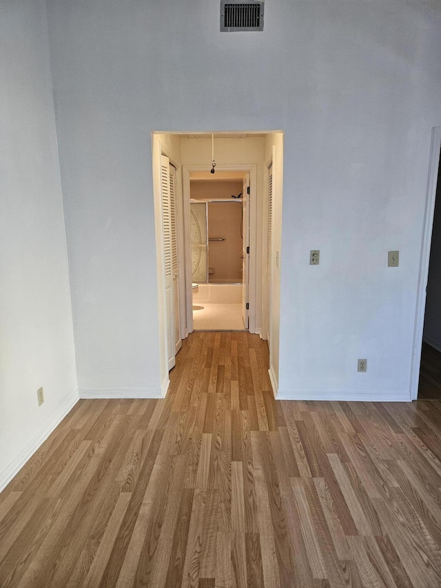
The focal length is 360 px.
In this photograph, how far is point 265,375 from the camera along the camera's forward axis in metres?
3.49

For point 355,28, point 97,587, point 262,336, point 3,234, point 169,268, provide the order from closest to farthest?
point 97,587, point 3,234, point 355,28, point 169,268, point 262,336

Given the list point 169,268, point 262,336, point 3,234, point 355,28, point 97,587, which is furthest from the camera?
point 262,336

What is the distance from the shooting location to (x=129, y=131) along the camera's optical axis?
8.76ft

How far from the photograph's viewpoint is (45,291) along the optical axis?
2.50 meters

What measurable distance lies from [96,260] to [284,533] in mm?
2215

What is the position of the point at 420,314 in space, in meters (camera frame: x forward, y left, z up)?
(2.83, -1.57, -0.16)

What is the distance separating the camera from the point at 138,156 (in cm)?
271

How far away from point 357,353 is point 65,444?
2.26m

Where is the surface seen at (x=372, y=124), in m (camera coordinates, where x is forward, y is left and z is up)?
(2.60, -1.10, 1.22)

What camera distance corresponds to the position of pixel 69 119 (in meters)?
2.66

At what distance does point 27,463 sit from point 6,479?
0.18 m

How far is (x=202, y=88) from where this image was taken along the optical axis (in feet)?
8.48

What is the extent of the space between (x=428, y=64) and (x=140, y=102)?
205cm

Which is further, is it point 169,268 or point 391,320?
point 169,268

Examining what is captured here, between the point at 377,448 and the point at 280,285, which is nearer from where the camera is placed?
the point at 377,448

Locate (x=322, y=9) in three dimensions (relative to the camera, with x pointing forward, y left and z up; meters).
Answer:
(2.48, -0.70, 1.96)

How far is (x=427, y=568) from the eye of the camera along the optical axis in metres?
1.51

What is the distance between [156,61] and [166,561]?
9.81ft

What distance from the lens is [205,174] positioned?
20.5 ft

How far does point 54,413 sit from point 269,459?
1568mm

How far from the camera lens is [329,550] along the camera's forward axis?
160 cm

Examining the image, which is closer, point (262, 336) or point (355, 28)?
point (355, 28)
